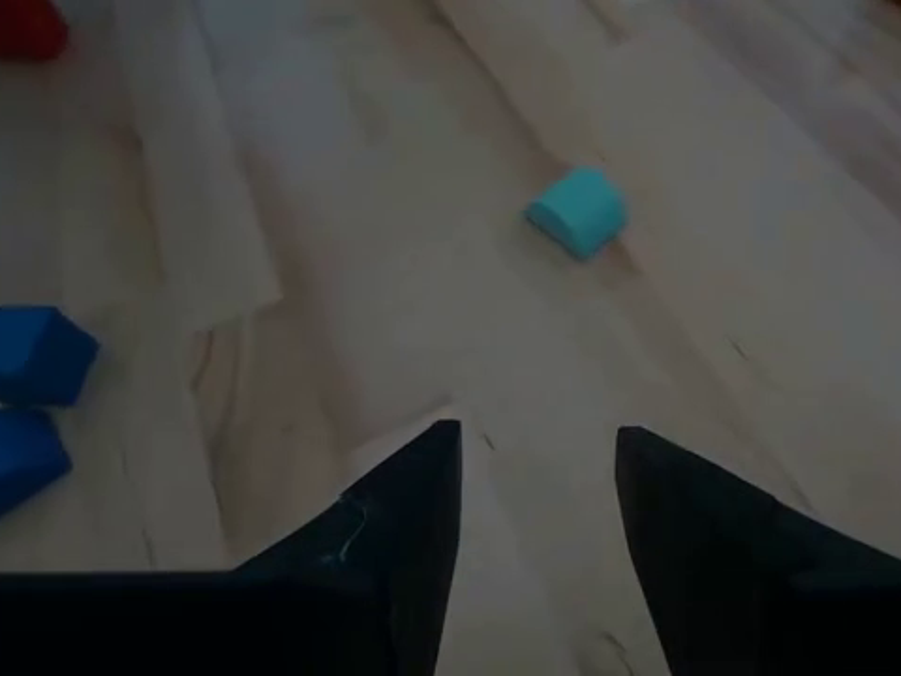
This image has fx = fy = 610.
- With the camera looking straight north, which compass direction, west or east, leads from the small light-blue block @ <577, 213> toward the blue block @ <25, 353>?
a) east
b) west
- b
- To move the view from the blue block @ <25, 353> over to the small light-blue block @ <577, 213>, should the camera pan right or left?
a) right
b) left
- a
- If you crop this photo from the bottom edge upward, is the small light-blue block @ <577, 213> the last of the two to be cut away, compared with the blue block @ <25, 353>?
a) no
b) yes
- b
